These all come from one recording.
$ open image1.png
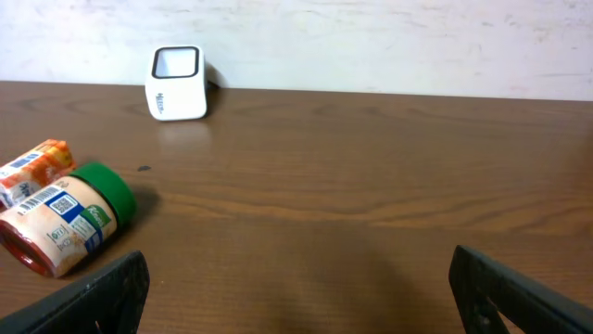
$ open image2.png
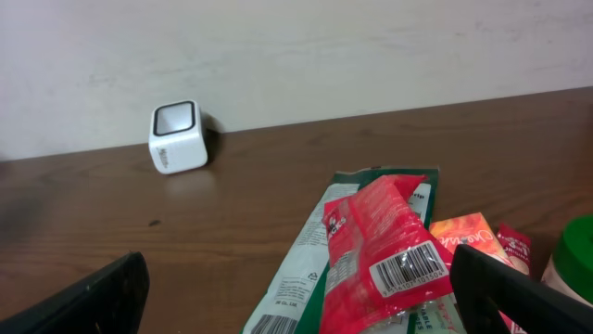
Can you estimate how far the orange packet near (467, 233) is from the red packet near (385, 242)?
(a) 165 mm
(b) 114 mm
(b) 114 mm
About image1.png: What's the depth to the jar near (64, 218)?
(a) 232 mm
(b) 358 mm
(a) 232 mm
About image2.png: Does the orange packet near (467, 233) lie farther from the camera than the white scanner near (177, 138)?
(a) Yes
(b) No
(b) No
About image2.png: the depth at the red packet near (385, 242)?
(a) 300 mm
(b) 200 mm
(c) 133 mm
(b) 200 mm
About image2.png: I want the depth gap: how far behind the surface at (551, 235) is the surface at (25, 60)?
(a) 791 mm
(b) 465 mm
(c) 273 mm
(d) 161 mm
(c) 273 mm
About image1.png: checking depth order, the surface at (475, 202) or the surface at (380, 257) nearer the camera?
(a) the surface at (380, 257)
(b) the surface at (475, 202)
(a) the surface at (380, 257)
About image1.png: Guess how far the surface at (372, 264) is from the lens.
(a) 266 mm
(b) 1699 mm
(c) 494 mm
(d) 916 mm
(a) 266 mm
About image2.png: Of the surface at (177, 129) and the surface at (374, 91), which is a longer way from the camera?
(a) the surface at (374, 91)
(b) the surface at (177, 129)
(a) the surface at (374, 91)
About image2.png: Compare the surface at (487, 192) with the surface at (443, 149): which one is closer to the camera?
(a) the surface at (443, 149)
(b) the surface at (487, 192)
(b) the surface at (487, 192)
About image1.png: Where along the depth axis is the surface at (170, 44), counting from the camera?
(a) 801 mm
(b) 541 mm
(b) 541 mm
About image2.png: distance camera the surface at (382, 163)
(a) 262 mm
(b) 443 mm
(b) 443 mm
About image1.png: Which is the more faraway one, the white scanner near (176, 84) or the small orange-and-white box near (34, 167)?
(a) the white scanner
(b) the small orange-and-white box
(a) the white scanner
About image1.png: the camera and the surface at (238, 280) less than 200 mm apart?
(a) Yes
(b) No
(b) No
